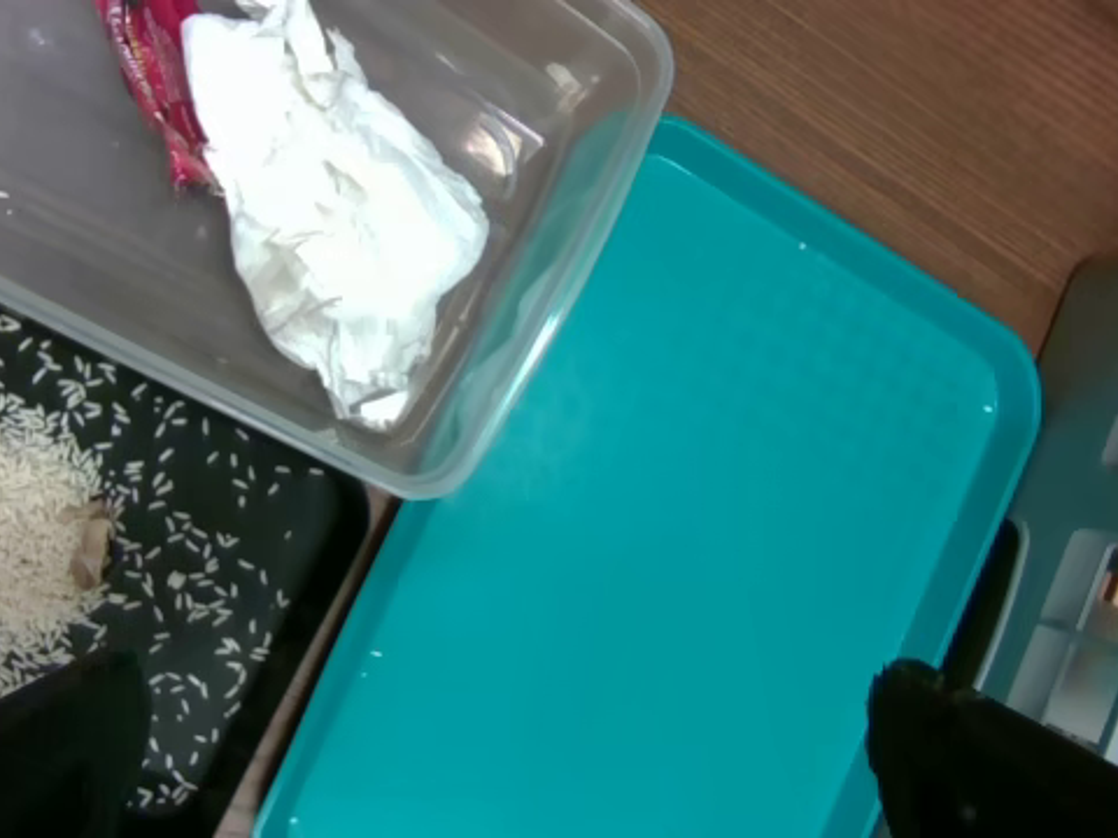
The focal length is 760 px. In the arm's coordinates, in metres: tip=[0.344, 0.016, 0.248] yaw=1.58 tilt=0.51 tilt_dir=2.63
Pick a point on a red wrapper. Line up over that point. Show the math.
Red wrapper: pixel (150, 43)
Spot straight below the gripper: (359, 483)
Error right in the image ≈ -0.079 m
Error up in the image ≈ 0.166 m
Image right, in the arm's axes = (cos(yaw), sin(yaw)) = (cos(1.58), sin(1.58)) = (-0.009, 1.000)
Image up, in the arm's axes = (-sin(yaw), cos(yaw)) = (-1.000, -0.009)
Move = error right × image right + error up × image up = -0.079 × (-0.009, 1.000) + 0.166 × (-1.000, -0.009) = (-0.165, -0.080) m
Goal = tip + move = (0.344, 0.016) + (-0.165, -0.080) = (0.179, -0.064) m
Length of the move = √((-0.165)² + (-0.080)²) = 0.183 m
Lined up already (within 0.02 m)? 0.183 ≥ 0.02, so no
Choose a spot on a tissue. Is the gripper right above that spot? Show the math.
Tissue: pixel (357, 217)
Spot straight below the gripper: (359, 483)
Error right in the image ≈ -0.004 m
Error up in the image ≈ 0.110 m
Image right, in the arm's axes = (cos(yaw), sin(yaw)) = (cos(1.58), sin(1.58)) = (-0.009, 1.000)
Image up, in the arm's axes = (-sin(yaw), cos(yaw)) = (-1.000, -0.009)
Move = error right × image right + error up × image up = -0.004 × (-0.009, 1.000) + 0.110 × (-1.000, -0.009) = (-0.110, -0.005) m
Goal = tip + move = (0.344, 0.016) + (-0.110, -0.005) = (0.234, 0.011) m
Length of the move = √((-0.110)² + (-0.005)²) = 0.110 m
Lined up (within 0.02 m)? 0.110 ≥ 0.02, so no
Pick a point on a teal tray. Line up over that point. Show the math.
Teal tray: pixel (637, 613)
Spot straight below the gripper: (359, 483)
Error right in the image ≈ 0.136 m
Error up in the image ≈ -0.067 m
Image right, in the arm's axes = (cos(yaw), sin(yaw)) = (cos(1.58), sin(1.58)) = (-0.009, 1.000)
Image up, in the arm's axes = (-sin(yaw), cos(yaw)) = (-1.000, -0.009)
Move = error right × image right + error up × image up = 0.136 × (-0.009, 1.000) + (-0.067) × (-1.000, -0.009) = (0.066, 0.137) m
Goal = tip + move = (0.344, 0.016) + (0.066, 0.137) = (0.410, 0.153) m
Length of the move = √(0.066² + 0.137²) = 0.152 m
Lined up already (within 0.02 m)? 0.152 ≥ 0.02, so no
